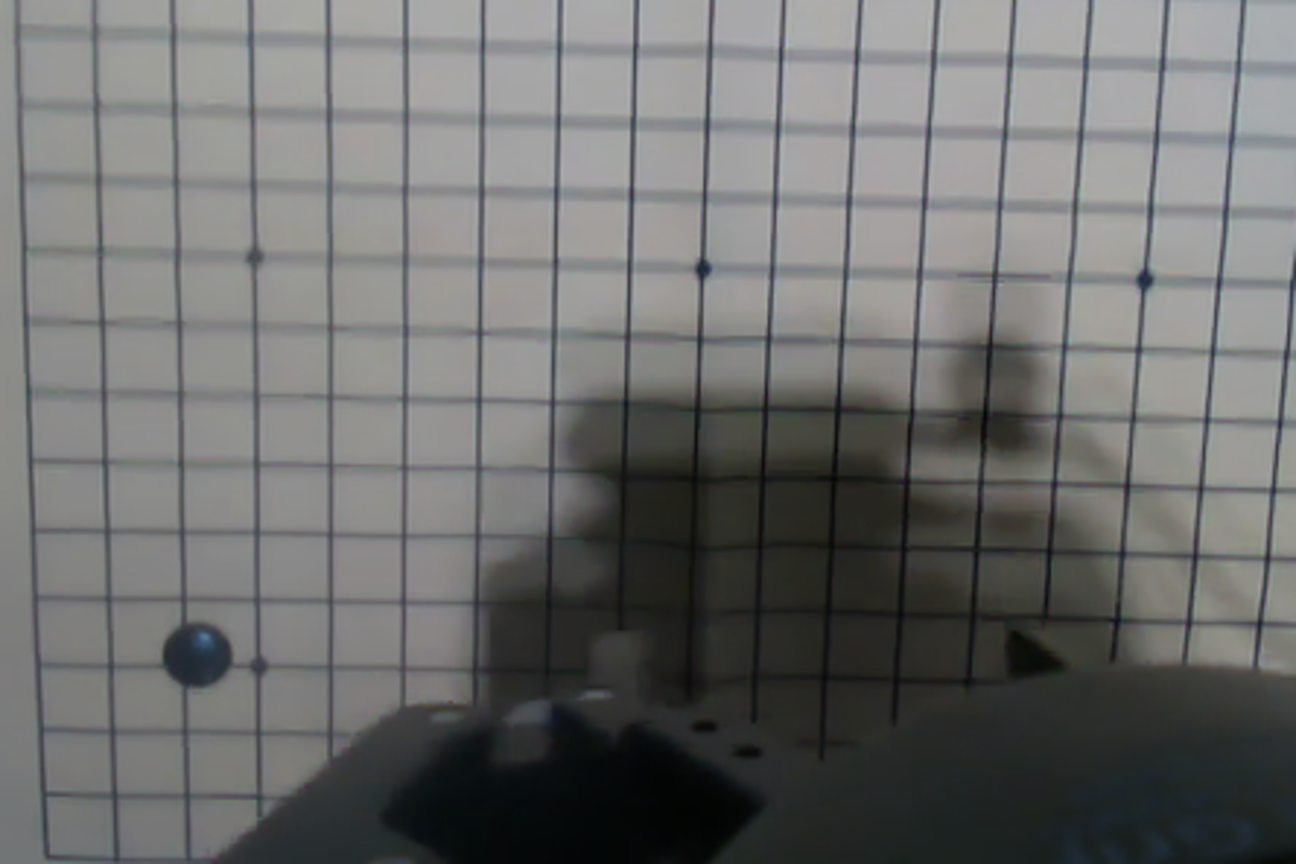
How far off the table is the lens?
41.9 cm.
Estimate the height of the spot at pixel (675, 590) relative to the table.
0.0 cm.
